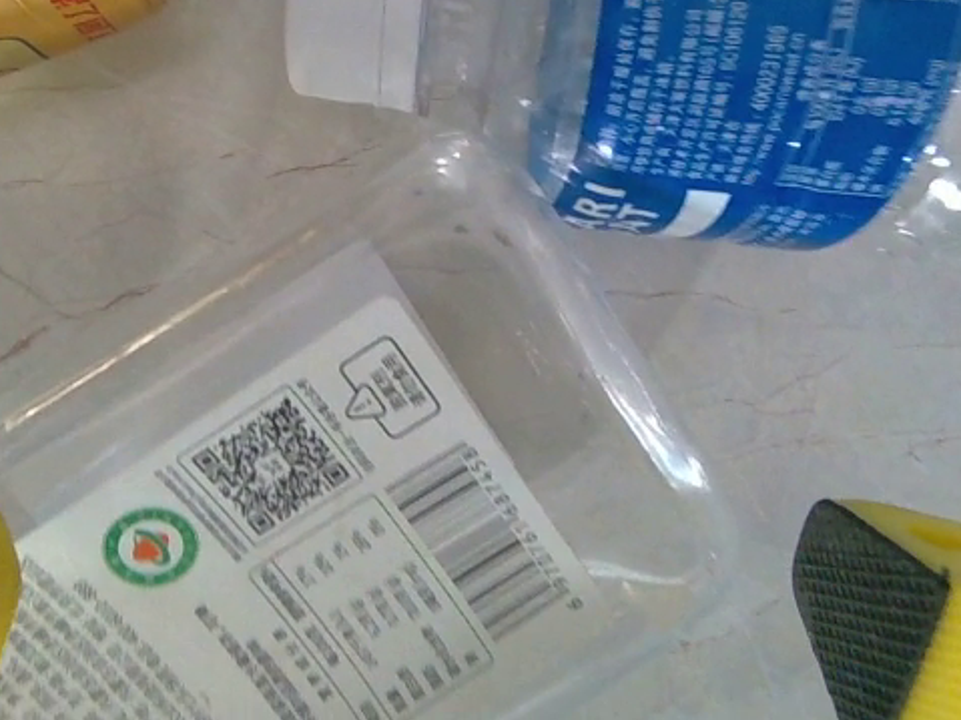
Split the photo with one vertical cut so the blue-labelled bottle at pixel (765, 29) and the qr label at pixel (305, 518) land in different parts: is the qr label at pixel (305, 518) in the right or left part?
Left
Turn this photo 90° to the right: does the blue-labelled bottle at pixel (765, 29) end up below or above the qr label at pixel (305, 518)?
Below
